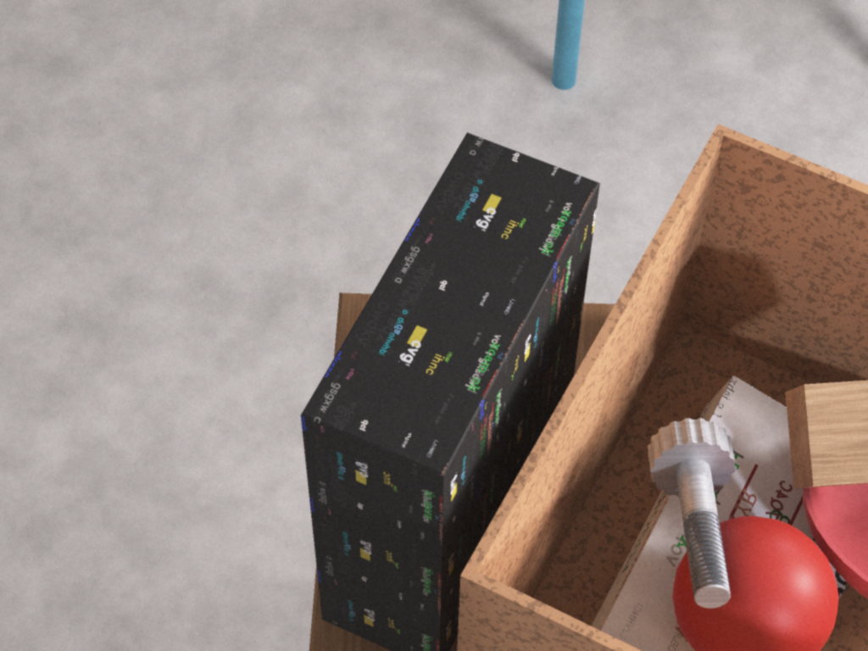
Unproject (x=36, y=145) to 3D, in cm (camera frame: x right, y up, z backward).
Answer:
(-44.0, 19.9, -212.6)

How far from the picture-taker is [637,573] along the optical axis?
893mm

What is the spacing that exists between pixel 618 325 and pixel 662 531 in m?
0.118

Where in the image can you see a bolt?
[694, 478]

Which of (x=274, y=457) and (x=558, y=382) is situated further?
(x=274, y=457)

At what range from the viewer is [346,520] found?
0.835 metres

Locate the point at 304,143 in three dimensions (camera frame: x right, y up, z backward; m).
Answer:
(-0.143, 0.201, -2.130)

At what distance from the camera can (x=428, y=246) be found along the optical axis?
2.672ft

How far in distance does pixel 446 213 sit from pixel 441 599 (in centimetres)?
17.4

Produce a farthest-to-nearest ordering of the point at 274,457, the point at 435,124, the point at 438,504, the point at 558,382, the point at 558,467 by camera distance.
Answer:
the point at 435,124, the point at 274,457, the point at 558,382, the point at 558,467, the point at 438,504

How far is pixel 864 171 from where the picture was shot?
2.115 meters

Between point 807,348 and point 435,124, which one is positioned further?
point 435,124

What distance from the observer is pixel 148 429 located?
1.938 metres

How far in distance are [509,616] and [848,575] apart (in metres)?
0.173

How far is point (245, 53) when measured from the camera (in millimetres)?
2197

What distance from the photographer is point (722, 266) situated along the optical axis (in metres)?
0.974

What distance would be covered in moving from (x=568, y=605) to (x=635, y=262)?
3.708ft

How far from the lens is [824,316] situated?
3.167 feet
